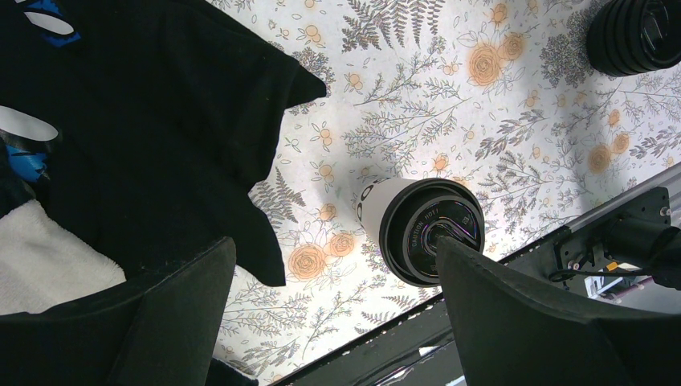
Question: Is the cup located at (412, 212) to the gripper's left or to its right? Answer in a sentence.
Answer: Horizontally, the cup located at (412, 212) is offset from the gripper to the right.

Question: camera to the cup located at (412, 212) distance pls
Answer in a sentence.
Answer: The cup located at (412, 212) lies at roughly 25.2 cm from the camera.

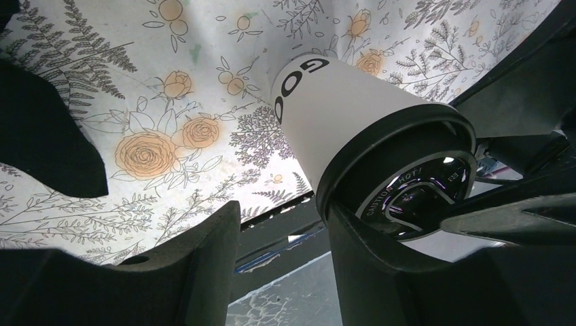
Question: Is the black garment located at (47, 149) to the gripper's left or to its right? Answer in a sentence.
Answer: Horizontally, the black garment located at (47, 149) is offset from the gripper to the left.

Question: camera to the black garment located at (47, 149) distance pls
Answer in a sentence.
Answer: The black garment located at (47, 149) lies at roughly 15.7 cm from the camera.

